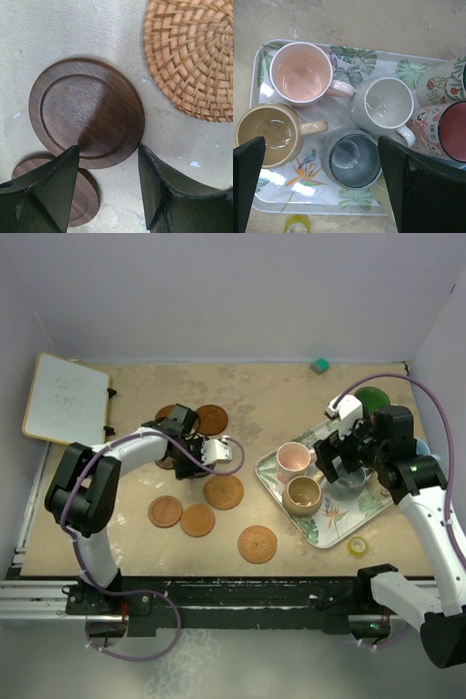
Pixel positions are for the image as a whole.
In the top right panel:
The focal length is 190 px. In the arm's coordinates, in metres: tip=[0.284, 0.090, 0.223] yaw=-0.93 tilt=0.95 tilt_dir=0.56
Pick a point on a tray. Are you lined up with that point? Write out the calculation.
Tray: pixel (377, 60)
Going straight down, the gripper lands at: (311, 135)
Error right in the image ≈ 0.135 m
Error up in the image ≈ 0.143 m
Image right, in the arm's axes = (cos(yaw), sin(yaw)) = (cos(-0.93), sin(-0.93)) = (0.598, -0.802)
Image up, in the arm's axes = (-sin(yaw), cos(yaw)) = (0.802, 0.598)
Move = error right × image right + error up × image up = 0.135 × (0.598, -0.802) + 0.143 × (0.802, 0.598) = (0.195, -0.023) m
New position = tip + move = (0.284, 0.090) + (0.195, -0.023) = (0.479, 0.067) m
Length of the move = √(0.195² + (-0.023)²) = 0.196 m
Lined up (within 0.02 m)? 0.196 ≥ 0.02, so no
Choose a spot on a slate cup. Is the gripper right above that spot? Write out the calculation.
Slate cup: pixel (355, 159)
Going straight down, the gripper lands at: (311, 135)
Error right in the image ≈ 0.085 m
Error up in the image ≈ -0.047 m
Image right, in the arm's axes = (cos(yaw), sin(yaw)) = (cos(-0.93), sin(-0.93)) = (0.598, -0.802)
Image up, in the arm's axes = (-sin(yaw), cos(yaw)) = (0.802, 0.598)
Move = error right × image right + error up × image up = 0.085 × (0.598, -0.802) + (-0.047) × (0.802, 0.598) = (0.013, -0.096) m
New position = tip + move = (0.284, 0.090) + (0.013, -0.096) = (0.297, -0.006) m
Length of the move = √(0.013² + (-0.096)²) = 0.097 m
Lined up (within 0.02 m)? 0.097 ≥ 0.02, so no
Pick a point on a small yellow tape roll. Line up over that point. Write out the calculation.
Small yellow tape roll: pixel (296, 224)
Going straight down, the gripper lands at: (311, 135)
Error right in the image ≈ -0.022 m
Error up in the image ≈ -0.162 m
Image right, in the arm's axes = (cos(yaw), sin(yaw)) = (cos(-0.93), sin(-0.93)) = (0.598, -0.802)
Image up, in the arm's axes = (-sin(yaw), cos(yaw)) = (0.802, 0.598)
Move = error right × image right + error up × image up = -0.022 × (0.598, -0.802) + (-0.162) × (0.802, 0.598) = (-0.143, -0.079) m
New position = tip + move = (0.284, 0.090) + (-0.143, -0.079) = (0.141, 0.011) m
Length of the move = √((-0.143)² + (-0.079)²) = 0.163 m
Already lined up (within 0.02 m)? 0.163 ≥ 0.02, so no
